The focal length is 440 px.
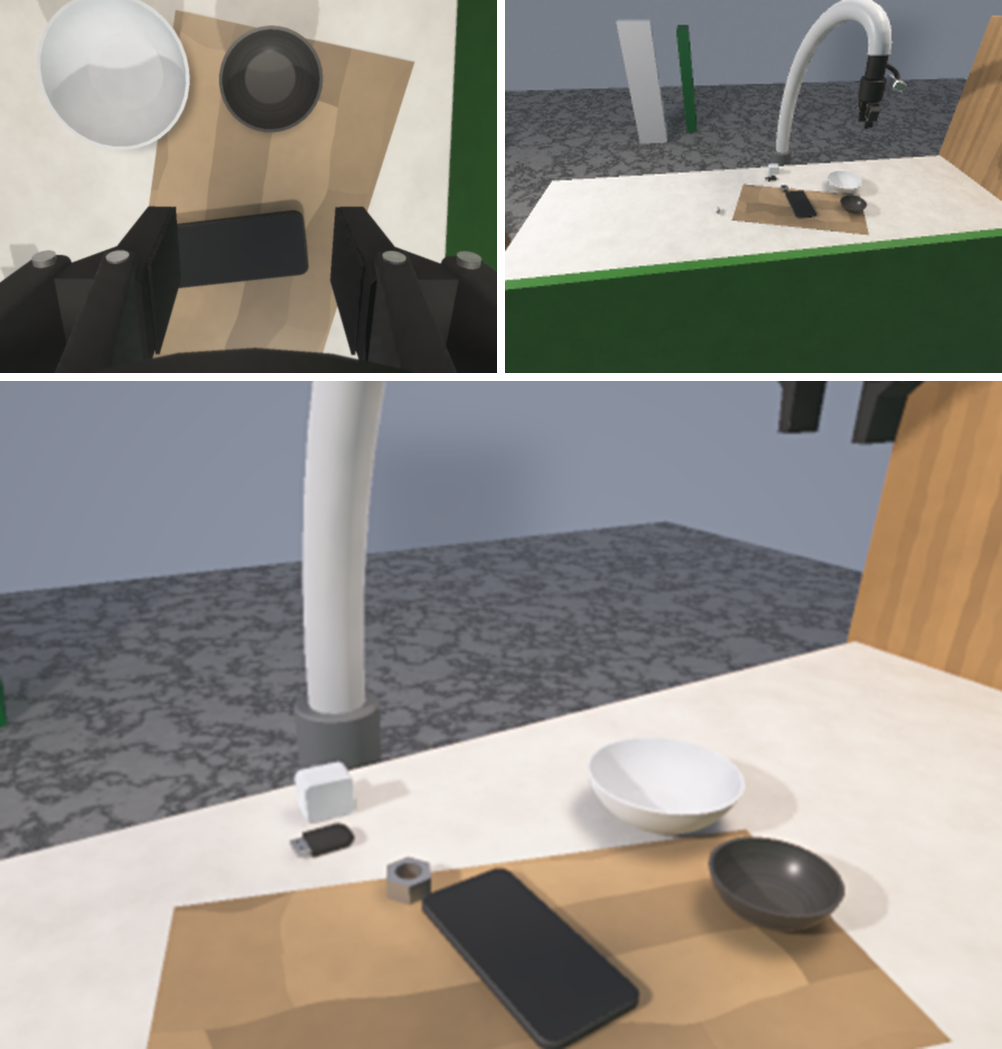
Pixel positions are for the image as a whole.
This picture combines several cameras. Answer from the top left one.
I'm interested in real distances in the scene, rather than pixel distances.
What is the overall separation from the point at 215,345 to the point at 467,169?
2.617ft

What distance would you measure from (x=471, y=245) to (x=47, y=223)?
3.146ft

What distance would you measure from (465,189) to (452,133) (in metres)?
0.148

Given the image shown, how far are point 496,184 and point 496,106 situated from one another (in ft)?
0.526

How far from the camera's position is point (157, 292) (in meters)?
0.098

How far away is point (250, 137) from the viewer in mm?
448

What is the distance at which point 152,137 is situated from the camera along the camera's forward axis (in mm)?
410

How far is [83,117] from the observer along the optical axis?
0.420 metres

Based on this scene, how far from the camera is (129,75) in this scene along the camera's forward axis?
42.8 cm

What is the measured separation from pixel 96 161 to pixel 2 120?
0.100m

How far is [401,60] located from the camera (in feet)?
1.379

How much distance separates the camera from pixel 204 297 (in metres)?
0.509

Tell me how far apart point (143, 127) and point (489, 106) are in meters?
0.788

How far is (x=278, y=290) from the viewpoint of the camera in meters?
0.504

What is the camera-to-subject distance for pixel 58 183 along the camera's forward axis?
46.9 cm

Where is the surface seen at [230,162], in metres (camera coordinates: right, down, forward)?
(-0.019, -0.025, 0.457)

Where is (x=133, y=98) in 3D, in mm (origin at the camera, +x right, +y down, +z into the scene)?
(-112, -86, 434)

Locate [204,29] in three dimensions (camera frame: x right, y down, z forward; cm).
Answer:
(-4.2, -14.6, 41.6)
